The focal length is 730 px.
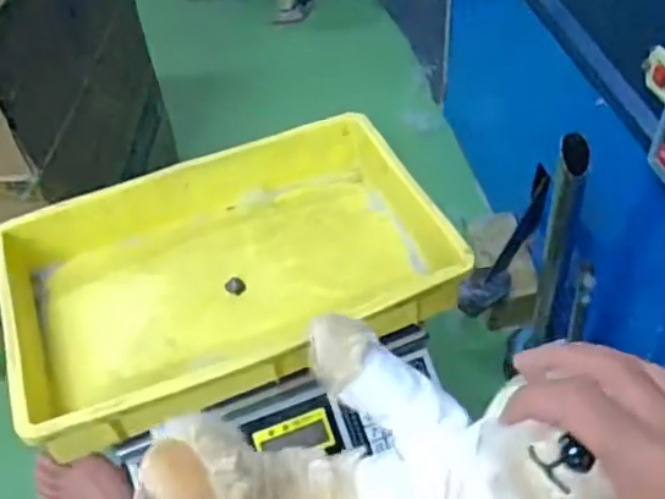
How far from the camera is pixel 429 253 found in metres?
0.627

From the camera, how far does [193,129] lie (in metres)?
1.516

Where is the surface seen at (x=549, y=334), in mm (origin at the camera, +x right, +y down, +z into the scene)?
(312, 122, 1031)

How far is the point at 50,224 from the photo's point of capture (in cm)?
67.5

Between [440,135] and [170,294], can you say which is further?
[440,135]

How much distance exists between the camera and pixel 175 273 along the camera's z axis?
667 mm

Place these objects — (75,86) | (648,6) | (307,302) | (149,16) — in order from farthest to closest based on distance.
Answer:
(149,16) > (75,86) > (648,6) > (307,302)

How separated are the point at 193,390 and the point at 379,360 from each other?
225 mm

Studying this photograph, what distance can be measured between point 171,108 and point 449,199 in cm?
59.3

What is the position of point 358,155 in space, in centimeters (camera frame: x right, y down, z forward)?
(2.7, -9.5, 73.6)

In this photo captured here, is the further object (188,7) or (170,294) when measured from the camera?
(188,7)

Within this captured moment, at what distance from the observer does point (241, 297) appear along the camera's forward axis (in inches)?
25.51

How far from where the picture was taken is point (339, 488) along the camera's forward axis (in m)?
0.361

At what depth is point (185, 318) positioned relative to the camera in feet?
2.083

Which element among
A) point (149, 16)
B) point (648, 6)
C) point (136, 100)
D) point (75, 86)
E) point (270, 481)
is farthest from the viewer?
point (149, 16)

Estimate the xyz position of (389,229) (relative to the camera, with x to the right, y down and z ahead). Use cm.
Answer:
(5.4, -1.9, 68.9)

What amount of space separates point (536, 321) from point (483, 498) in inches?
29.26

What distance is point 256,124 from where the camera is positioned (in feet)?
5.094

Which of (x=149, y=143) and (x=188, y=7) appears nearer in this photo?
(x=149, y=143)

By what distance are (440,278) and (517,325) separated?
64.1cm

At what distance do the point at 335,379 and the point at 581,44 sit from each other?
731 millimetres

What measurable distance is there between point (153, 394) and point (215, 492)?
0.795 feet

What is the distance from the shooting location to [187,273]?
2.185 ft
